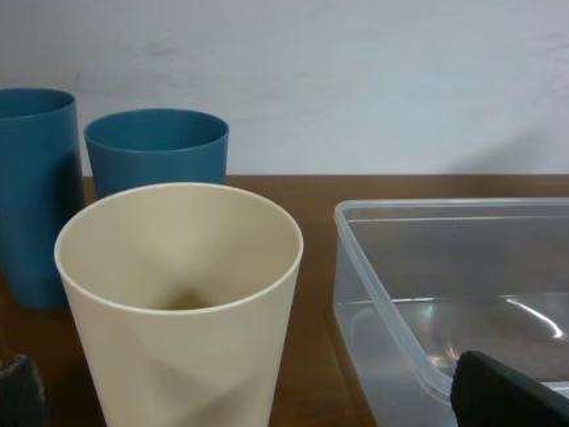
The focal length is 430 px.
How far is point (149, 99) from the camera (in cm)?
58.3
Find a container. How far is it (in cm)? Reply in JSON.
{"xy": [528, 281], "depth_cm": 39.1}
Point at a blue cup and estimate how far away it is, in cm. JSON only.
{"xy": [12, 132], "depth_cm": 28.0}
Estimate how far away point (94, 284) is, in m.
0.181
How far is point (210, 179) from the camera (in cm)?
26.4
